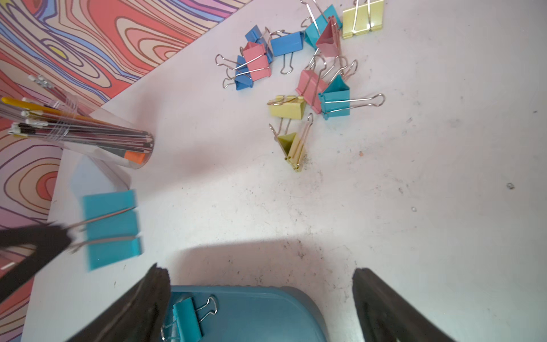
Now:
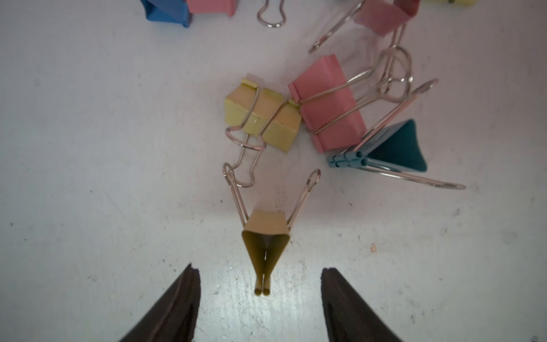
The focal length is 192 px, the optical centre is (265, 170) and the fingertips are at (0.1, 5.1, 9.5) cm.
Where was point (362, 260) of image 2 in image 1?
[355, 162]
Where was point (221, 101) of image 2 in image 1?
[268, 109]
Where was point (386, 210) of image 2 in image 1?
[363, 131]
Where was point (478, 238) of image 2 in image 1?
[431, 129]
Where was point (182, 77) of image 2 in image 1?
[251, 106]
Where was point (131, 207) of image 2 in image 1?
[231, 167]
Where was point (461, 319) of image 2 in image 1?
[438, 182]
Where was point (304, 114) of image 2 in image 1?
[306, 99]
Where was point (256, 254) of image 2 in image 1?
[283, 144]
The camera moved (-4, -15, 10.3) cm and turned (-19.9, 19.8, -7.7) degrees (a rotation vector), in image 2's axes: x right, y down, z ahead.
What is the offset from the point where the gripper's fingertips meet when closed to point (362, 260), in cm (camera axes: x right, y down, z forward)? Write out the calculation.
In image 1: (355, 162)
Lens distortion: small
With the camera's turn undone = (355, 162) rotated by (19.9, -19.8, 7.7) degrees = (290, 103)
Shift in y = 103 - 260 = -157 px
Pixels from centre = 103 - 170 = -67 px
Depth = (focal length * move down - pixels from centre * move ahead) / shift = (192 * (-15) - (-67) * 10.3) / (-157) = (-2880 - (-690.1)) / (-157) = -2189.9 / (-157) = 13.9 cm
Right of the camera: about 7.1 cm
Down from the camera: about 6.1 cm
Offset = (right, down, depth) - fingertips = (7.1, 6.1, 13.9) - (0.1, 5.1, 9.5) = (7.0, 1.0, 4.4) cm
Would closing now pinch that exact spot? no
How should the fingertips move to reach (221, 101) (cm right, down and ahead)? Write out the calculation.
In image 1: (268, 109)
Lens distortion: small
With the camera's turn undone = (268, 109) rotated by (19.9, -19.8, 7.7) degrees = (208, 12)
Shift in y = 12 - 101 = -89 px
Pixels from centre = 12 - 170 = -158 px
Depth = (focal length * move down - pixels from centre * move ahead) / shift = (192 * (-15) - (-158) * 10.3) / (-89) = (-2880 - (-1627.4)) / (-89) = -1252.6 / (-89) = 14.1 cm
Right of the camera: about -3.2 cm
Down from the camera: about -4.7 cm
Offset = (right, down, depth) - fingertips = (-3.2, -4.7, 14.1) - (0.1, 5.1, 9.5) = (-3.3, -9.8, 4.6) cm
Would closing now pinch that exact spot? no
